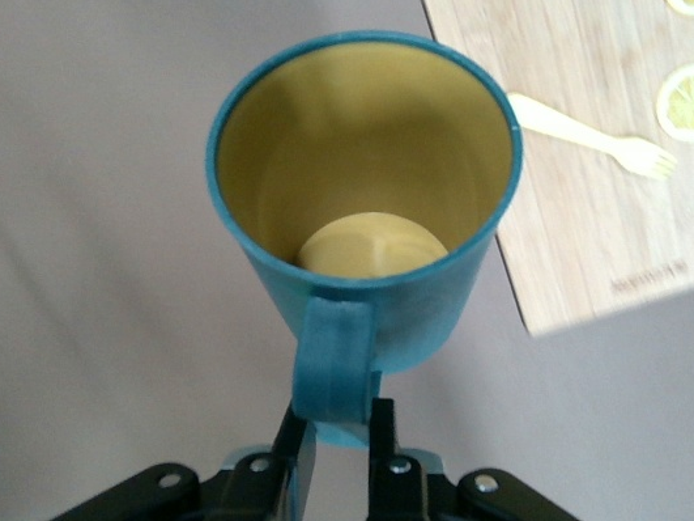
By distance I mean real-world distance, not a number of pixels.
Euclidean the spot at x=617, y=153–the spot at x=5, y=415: 27.3 inches
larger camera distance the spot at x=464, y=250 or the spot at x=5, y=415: the spot at x=5, y=415
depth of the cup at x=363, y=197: 8.2 inches
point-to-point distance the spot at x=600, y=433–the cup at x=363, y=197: 18.5 inches
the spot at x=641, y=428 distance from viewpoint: 20.7 inches
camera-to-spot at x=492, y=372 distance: 20.4 inches
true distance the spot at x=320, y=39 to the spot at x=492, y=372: 17.5 inches
